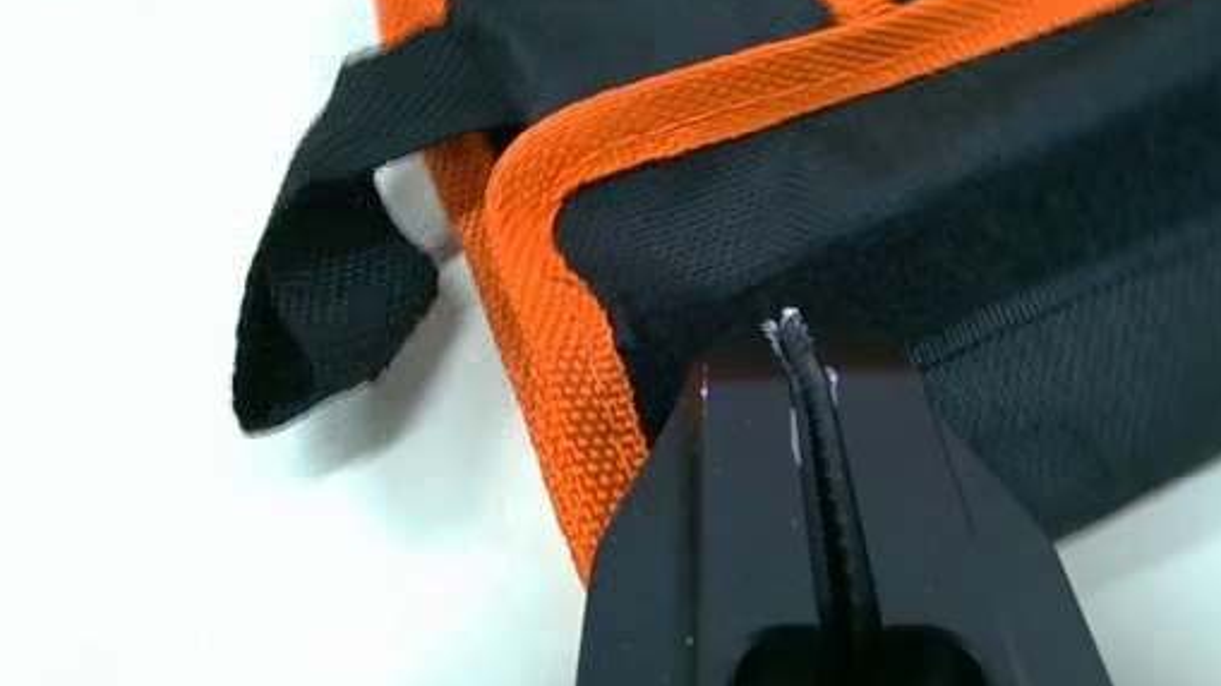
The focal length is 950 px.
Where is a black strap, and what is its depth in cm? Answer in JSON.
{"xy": [339, 286], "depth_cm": 11.6}
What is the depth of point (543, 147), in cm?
11.0
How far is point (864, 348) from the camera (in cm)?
8.9
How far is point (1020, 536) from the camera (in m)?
0.07
